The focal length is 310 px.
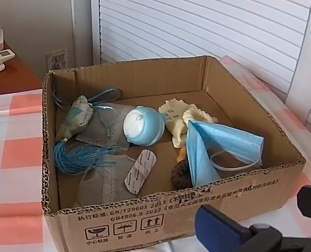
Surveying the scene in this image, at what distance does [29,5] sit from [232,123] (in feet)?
2.580

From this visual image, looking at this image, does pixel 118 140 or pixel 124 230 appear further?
pixel 118 140

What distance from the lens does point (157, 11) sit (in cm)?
77.8

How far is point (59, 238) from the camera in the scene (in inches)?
9.44

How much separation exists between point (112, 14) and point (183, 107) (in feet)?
2.008

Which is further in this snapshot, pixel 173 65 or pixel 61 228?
pixel 173 65

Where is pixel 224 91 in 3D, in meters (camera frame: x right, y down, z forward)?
(0.103, -0.051, 0.449)

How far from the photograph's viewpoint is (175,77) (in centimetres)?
47.6

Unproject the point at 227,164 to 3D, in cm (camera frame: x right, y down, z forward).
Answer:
(8.9, 4.6, 36.8)

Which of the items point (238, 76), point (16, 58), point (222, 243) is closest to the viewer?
point (222, 243)

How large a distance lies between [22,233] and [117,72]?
26.1 centimetres

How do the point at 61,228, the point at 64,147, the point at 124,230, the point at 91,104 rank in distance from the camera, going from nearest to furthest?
the point at 61,228, the point at 124,230, the point at 64,147, the point at 91,104

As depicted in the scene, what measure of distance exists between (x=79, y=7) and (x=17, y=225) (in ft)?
2.910

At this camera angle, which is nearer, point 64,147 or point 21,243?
point 21,243

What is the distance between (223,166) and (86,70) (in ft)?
0.750

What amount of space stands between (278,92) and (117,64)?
33.9cm

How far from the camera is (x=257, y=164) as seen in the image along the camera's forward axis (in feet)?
1.085

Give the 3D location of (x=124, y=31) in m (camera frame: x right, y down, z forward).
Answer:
(-0.088, -0.294, 0.920)

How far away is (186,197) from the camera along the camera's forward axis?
253 millimetres

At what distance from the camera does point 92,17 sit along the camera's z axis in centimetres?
103.8

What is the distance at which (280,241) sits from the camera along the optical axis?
8.7 centimetres

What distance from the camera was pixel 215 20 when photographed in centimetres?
64.1

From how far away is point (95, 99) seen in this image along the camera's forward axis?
0.455m
